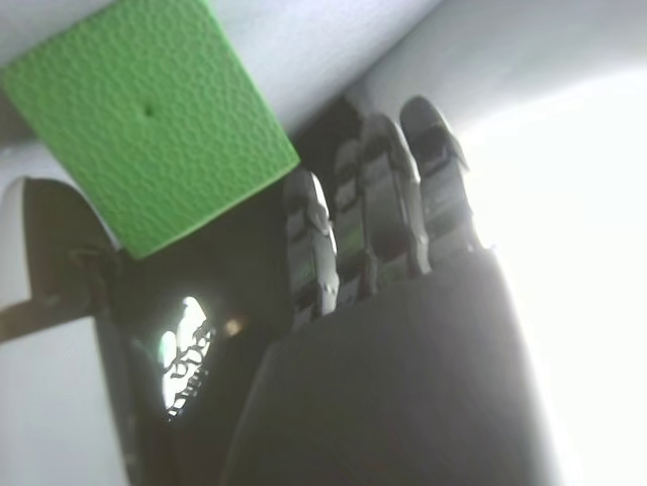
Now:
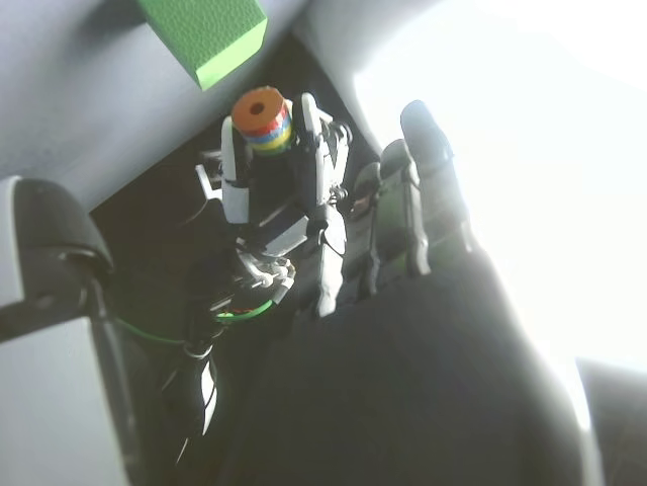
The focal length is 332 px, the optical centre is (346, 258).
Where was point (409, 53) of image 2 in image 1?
[495, 146]
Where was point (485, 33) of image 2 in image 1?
[617, 142]
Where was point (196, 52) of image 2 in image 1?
[139, 225]
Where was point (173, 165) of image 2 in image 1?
hidden
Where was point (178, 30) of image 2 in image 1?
[104, 180]
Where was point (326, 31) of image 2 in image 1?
[385, 104]
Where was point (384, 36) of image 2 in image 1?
[463, 122]
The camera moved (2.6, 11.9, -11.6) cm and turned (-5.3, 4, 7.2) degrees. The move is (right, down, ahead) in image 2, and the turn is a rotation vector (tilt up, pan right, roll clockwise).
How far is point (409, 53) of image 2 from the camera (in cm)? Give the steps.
Same point in image 1: (495, 146)
Lens distortion: small
Without the rotation = (495, 146) rotated by (5.3, -4, -7.2) degrees = (456, 97)
Disparity in x = 456 − 409 = 47 px
Pixels from centre = 456 − 346 = 110 px
Depth = (focal length × move right − pixels from centre × move ahead) ÷ disparity = (332 × 2.6 − 110 × (-11.6)) ÷ 47 = (863.2 − (-1276)) ÷ 47 = 2139.2 ÷ 47 = 45.5 cm
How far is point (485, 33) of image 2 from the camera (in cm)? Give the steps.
Same point in image 1: (617, 142)
Lens distortion: small
Without the rotation = (617, 142) rotated by (5.3, -4, -7.2) degrees = (572, 82)
Disparity in x = 572 − 485 = 87 px
Pixels from centre = 572 − 346 = 226 px
Depth = (focal length × move right − pixels from centre × move ahead) ÷ disparity = (332 × 2.6 − 226 × (-11.6)) ÷ 87 = (863.2 − (-2621.6)) ÷ 87 = 3484.8 ÷ 87 = 40.1 cm
